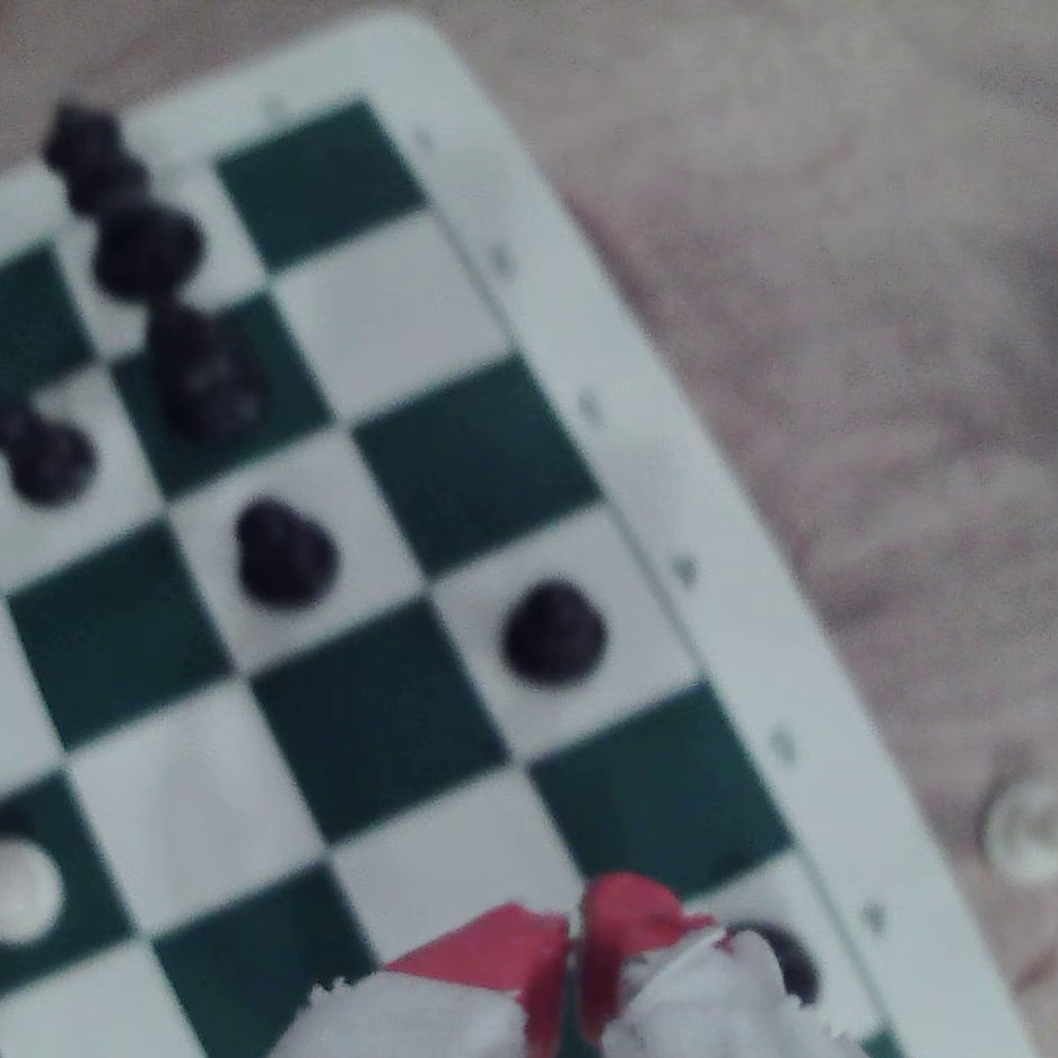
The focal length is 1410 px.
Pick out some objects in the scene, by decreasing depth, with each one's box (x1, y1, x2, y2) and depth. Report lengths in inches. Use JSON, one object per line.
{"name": "black chess piece", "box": [93, 195, 206, 304], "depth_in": 9.9}
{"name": "black chess piece", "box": [147, 301, 270, 446], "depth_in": 9.7}
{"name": "black chess piece", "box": [235, 498, 340, 610], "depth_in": 9.2}
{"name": "black chess piece", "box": [502, 578, 607, 685], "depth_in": 9.0}

